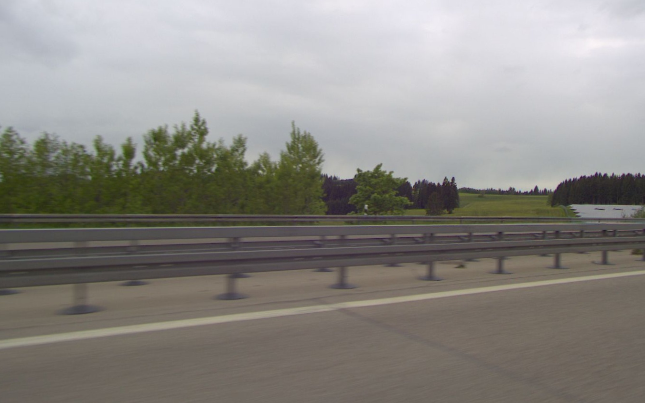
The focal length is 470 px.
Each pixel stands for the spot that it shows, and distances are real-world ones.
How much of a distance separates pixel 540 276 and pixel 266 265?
5.75 metres

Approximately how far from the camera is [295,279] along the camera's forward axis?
8.91 meters

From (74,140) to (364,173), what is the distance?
21.3m

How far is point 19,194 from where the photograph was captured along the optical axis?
24139 millimetres

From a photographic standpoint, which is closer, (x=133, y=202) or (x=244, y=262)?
(x=244, y=262)

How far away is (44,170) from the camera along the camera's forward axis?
24.0 meters

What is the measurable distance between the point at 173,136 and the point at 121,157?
2992mm

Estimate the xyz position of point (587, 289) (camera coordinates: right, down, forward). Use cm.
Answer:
(460, 146, 809)

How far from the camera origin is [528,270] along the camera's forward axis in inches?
405

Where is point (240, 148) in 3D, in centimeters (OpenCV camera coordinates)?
(-500, -307, 2852)

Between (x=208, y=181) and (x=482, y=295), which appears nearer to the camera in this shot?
(x=482, y=295)

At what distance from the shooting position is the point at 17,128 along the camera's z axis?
22.6 m

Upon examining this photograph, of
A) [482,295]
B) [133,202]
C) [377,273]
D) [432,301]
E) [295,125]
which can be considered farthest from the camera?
[295,125]

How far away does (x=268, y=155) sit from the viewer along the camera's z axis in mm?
32869

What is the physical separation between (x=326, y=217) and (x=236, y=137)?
792 centimetres

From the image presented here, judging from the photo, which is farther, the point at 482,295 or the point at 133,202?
the point at 133,202

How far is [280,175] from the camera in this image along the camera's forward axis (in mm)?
29393

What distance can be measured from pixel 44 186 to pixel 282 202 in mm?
13610

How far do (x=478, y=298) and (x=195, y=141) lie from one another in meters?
24.1

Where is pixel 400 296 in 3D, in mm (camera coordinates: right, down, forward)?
(1199, 1401, 7197)

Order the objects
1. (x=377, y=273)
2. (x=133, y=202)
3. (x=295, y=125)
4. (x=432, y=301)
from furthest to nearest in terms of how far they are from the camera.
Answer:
(x=295, y=125) > (x=133, y=202) > (x=377, y=273) > (x=432, y=301)

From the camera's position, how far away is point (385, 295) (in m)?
7.19

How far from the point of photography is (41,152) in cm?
2264
